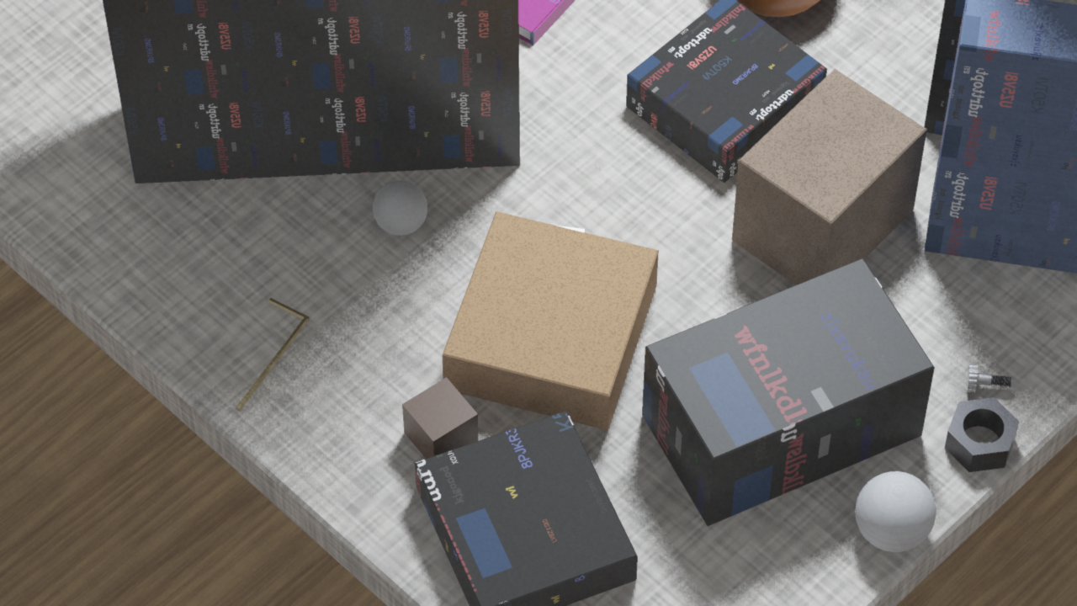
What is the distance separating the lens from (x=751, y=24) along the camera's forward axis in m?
1.730

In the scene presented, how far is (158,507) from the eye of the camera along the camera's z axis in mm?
2362

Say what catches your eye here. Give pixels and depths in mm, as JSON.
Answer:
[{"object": "nut", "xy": [986, 418], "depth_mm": 1613}, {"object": "box", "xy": [786, 390], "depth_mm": 1554}]

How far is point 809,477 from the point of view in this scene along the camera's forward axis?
62.80 inches

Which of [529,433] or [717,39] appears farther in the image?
[717,39]

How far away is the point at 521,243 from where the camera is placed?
164.3 centimetres

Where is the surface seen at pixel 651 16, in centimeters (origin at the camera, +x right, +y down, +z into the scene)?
(6.3, -16.0, 177.2)

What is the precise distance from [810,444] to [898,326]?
0.074 meters

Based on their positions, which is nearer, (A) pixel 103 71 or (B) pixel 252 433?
(B) pixel 252 433

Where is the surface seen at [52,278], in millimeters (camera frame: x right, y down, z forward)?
(-257, -13, 1673)

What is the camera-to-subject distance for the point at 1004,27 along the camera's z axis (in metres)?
1.543

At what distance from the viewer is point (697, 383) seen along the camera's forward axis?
1557mm

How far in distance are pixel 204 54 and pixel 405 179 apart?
0.483 feet

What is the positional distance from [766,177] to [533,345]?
147 millimetres

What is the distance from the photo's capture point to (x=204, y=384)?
64.36 inches

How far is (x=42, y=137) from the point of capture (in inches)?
67.89

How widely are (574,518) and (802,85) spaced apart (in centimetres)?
29.5
